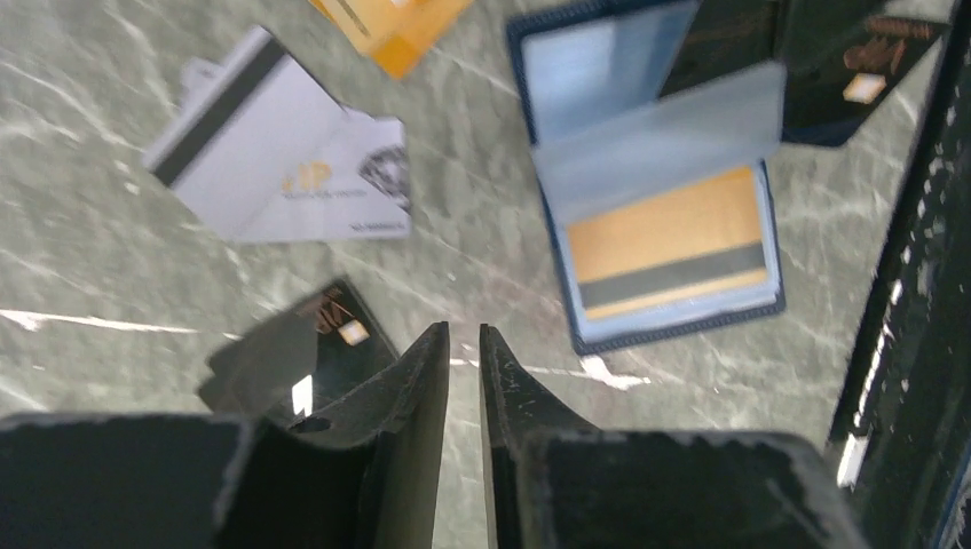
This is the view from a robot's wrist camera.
How far to go forward till I'm level with the black card at (x=322, y=340) in millimetres? A rough figure will do. -> 49mm
Sideways, where's the black card at (x=322, y=340) compared to the fingertips in millimetres? A rough figure will do. -> Left by 75mm
